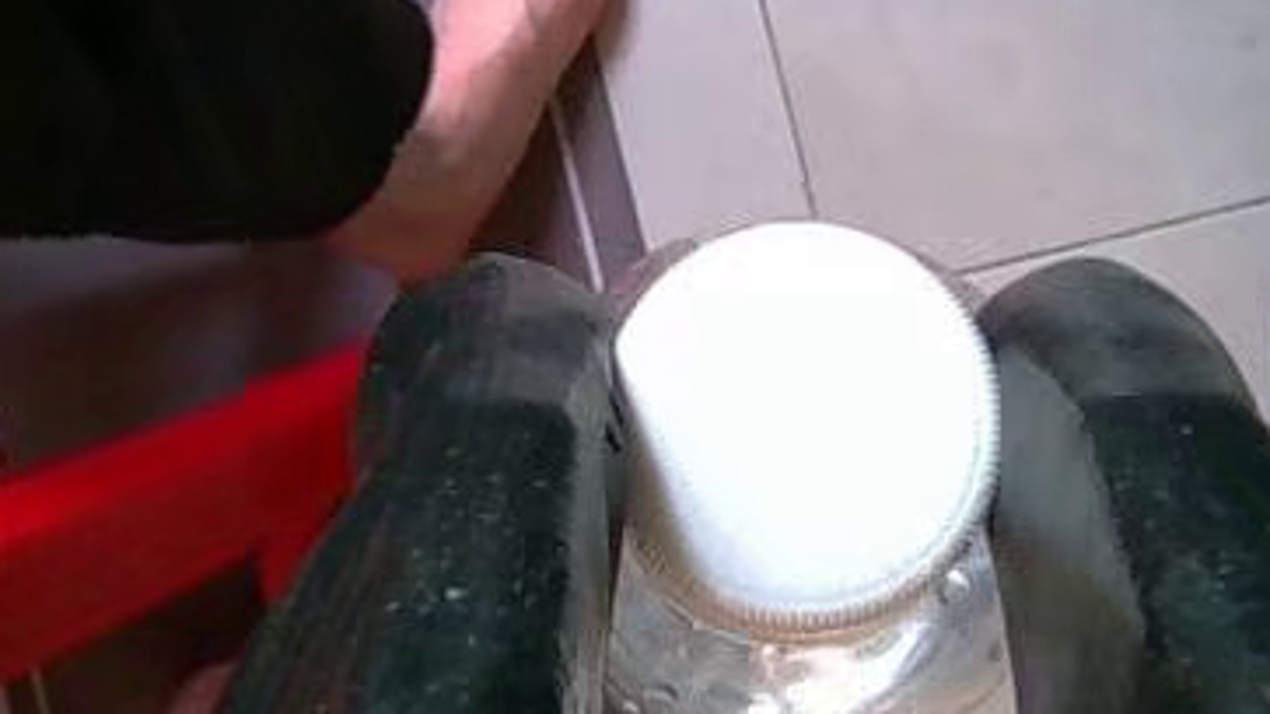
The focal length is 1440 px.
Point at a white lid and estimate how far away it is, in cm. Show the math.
Position in the image: (806, 379)
Edge pixels: (793, 227), (828, 627)
Size in pixels = sqrt((828 - 793)^2 + (627 - 227)^2) = 402 px
Real size: about 2.8 cm
Distance = focal length * real size / size in pixels = 1440 * 2.8 / 402 = 10.0 cm
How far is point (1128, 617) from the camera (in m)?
0.07
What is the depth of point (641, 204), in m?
0.71
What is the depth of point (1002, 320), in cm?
9.8
